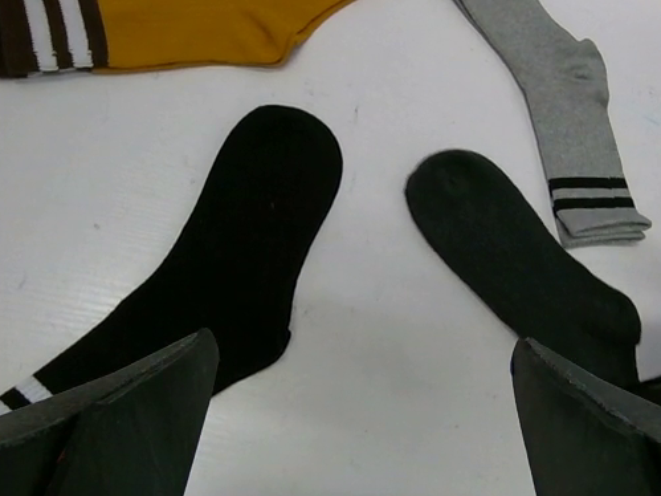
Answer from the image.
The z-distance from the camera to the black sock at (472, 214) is 15.5 inches.
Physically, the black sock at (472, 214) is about 9.4 inches in length.
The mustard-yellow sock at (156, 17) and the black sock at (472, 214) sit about 10.4 inches from each other.
